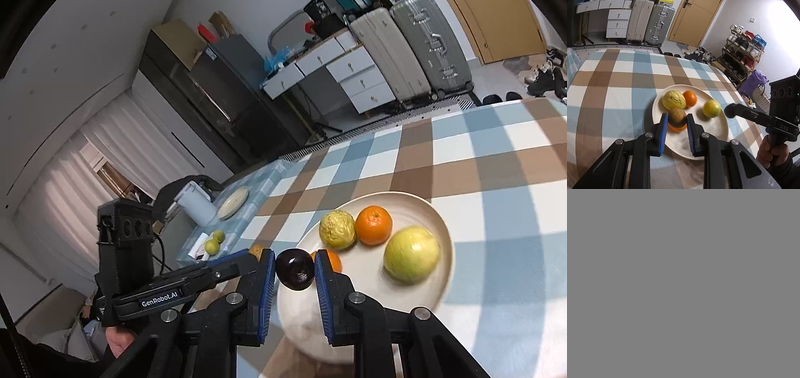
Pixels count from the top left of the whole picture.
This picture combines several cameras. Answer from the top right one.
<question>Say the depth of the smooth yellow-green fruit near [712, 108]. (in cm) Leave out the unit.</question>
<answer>23.4</answer>
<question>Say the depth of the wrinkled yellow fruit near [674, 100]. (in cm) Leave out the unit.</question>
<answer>20.1</answer>
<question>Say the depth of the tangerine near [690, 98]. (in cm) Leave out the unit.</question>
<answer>23.5</answer>
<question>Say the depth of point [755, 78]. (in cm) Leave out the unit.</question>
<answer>114.7</answer>
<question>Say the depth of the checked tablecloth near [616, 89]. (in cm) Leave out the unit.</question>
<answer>20.1</answer>
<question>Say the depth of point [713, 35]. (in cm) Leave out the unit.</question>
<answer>209.8</answer>
